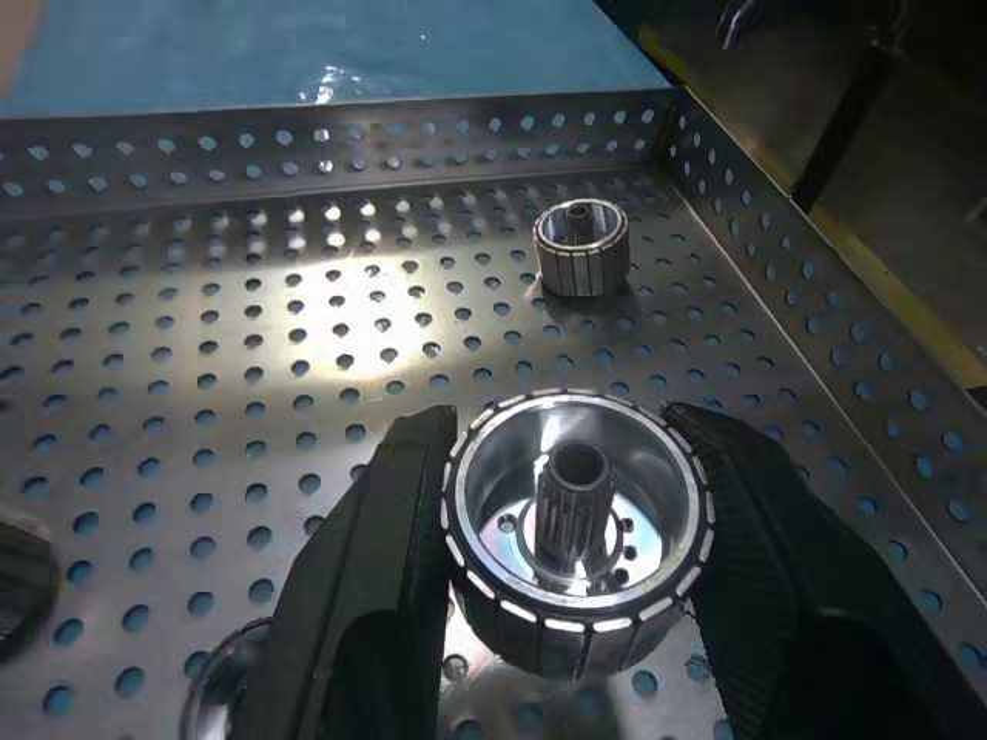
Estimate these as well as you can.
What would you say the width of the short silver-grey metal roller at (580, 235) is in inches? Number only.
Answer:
1.3
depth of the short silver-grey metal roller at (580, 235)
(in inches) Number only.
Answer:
8.9
